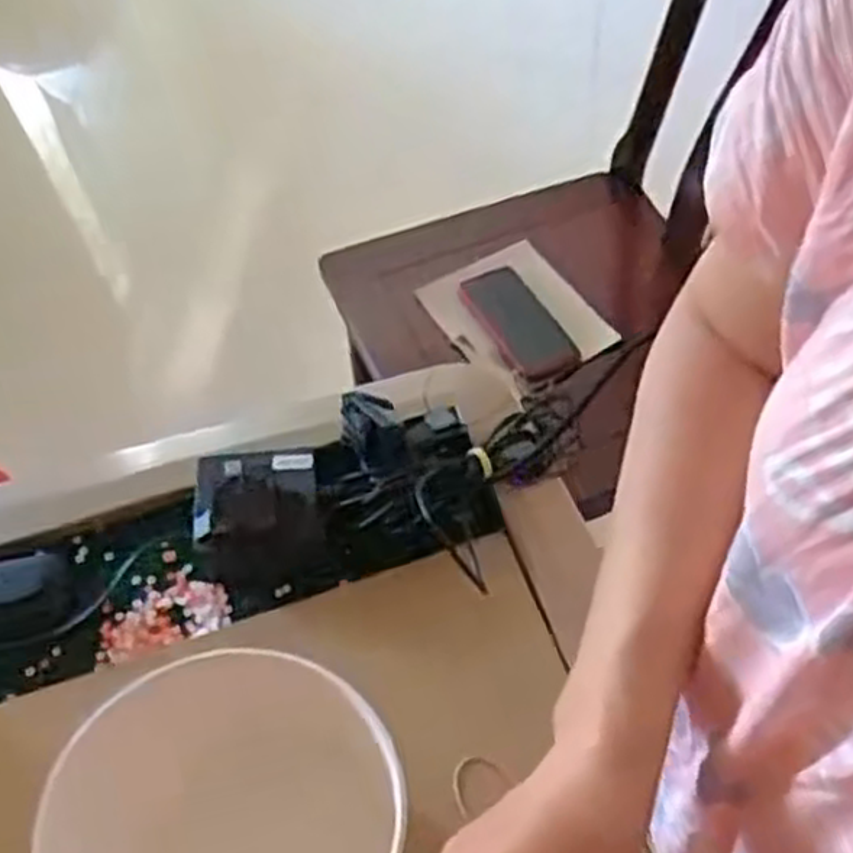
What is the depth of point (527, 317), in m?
1.163
